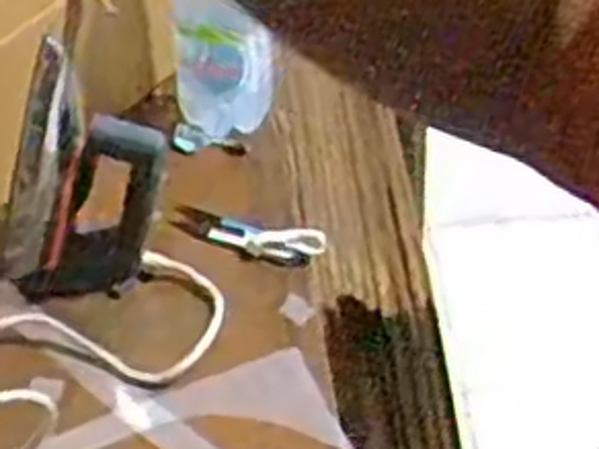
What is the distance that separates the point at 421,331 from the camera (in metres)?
1.001

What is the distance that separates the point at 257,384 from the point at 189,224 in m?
0.170

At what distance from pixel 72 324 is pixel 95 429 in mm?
104

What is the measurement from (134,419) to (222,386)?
2.90 inches

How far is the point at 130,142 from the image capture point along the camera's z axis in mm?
930

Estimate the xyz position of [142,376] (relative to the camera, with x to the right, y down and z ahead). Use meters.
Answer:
(-0.121, 0.118, 0.931)

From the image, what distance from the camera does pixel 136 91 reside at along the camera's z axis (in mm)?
1130

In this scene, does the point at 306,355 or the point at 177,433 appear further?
the point at 306,355

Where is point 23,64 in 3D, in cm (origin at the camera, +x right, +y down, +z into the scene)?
(-23.1, -13.4, 103.4)

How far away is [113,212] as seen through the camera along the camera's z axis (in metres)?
0.963

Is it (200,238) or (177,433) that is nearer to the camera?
(177,433)

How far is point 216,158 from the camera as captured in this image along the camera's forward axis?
1116 millimetres

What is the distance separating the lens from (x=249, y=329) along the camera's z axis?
3.153ft

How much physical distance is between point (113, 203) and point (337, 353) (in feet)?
0.712

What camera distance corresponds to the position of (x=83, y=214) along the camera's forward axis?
0.964 meters

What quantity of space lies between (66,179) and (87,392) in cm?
16.9

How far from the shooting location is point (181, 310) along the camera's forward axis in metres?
0.963

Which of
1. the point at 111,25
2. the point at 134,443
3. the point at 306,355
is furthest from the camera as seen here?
the point at 111,25

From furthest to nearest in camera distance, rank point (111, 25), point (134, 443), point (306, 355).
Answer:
point (111, 25), point (306, 355), point (134, 443)

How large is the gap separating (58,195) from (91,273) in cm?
7.1

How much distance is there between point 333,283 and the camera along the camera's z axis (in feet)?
3.263

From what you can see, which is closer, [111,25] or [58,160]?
[58,160]

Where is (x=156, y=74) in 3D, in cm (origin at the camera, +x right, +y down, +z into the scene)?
(-12.9, -13.6, 110.9)
